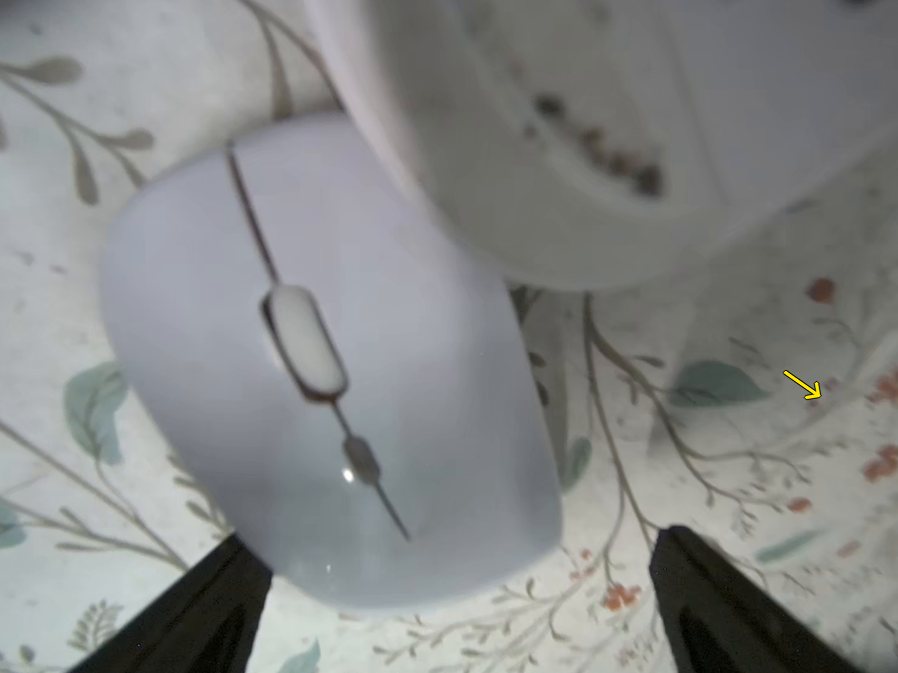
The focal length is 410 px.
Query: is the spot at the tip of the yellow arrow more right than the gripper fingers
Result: yes
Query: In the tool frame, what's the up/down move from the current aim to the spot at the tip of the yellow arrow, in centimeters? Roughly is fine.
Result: 2 cm up
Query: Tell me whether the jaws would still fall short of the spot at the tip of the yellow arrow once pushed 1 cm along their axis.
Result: yes
